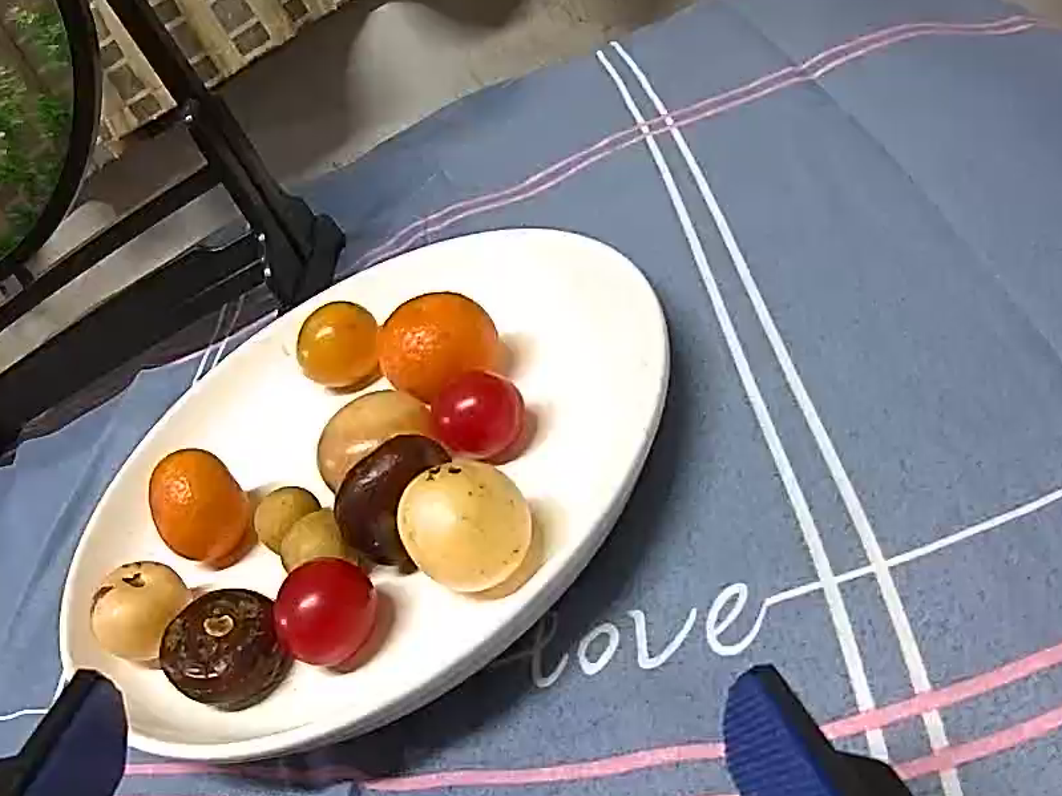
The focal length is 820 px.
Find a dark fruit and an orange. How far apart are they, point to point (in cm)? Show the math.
Dark fruit: pixel (223, 658), depth: about 24.5 cm
Orange: pixel (437, 334), depth: about 29.8 cm
Difference across the image: about 12.7 cm
Depth difference = 29.8 - 24.5 = 5.3 cm
Straight-line distance = sqrt(difference across the image^2 + depth difference^2) = sqrt(12.7^2 + 5.3^2) = 13.8 cm
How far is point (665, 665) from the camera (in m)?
0.195
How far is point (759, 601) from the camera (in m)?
0.191
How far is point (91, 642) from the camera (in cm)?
28.8
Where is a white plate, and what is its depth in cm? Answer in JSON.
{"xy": [577, 316], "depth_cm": 30.0}
